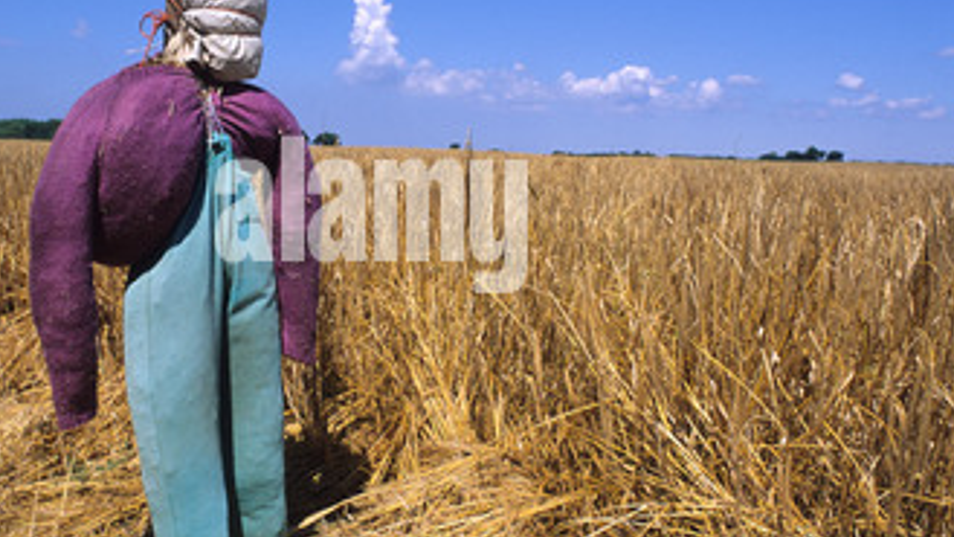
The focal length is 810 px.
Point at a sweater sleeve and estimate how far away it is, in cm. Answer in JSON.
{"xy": [68, 262], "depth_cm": 186.4}
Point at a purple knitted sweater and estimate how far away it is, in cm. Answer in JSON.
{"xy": [143, 207], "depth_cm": 186.9}
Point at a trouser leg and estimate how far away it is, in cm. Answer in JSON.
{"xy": [184, 413], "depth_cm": 191.9}
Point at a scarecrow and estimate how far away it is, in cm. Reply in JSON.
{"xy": [187, 271], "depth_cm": 191.5}
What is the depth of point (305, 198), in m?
2.172
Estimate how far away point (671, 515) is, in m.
1.866
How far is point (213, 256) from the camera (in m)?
1.974
